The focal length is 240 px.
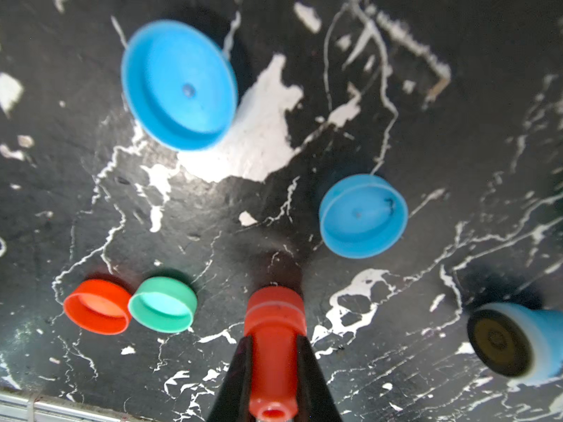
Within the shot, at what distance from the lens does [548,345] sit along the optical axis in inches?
3.64

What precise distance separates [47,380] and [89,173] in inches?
7.11

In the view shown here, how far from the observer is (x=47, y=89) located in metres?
0.062

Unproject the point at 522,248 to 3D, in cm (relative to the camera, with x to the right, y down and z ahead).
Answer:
(8.9, 1.3, 8.8)

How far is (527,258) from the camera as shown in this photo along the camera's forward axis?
0.297ft

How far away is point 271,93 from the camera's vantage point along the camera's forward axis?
61mm

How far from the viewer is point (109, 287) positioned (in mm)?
102

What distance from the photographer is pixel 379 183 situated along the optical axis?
0.070m

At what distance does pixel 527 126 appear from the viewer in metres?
0.065

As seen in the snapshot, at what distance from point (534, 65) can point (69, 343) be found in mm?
225

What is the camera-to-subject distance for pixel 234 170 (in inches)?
2.87

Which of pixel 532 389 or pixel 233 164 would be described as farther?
pixel 532 389

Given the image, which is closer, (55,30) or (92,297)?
(55,30)

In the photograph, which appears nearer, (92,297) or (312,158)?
(312,158)

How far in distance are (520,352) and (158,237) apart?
14.8 cm

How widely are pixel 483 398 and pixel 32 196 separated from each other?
0.853ft

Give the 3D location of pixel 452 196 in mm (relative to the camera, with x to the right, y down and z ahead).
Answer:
(55, -4, 76)
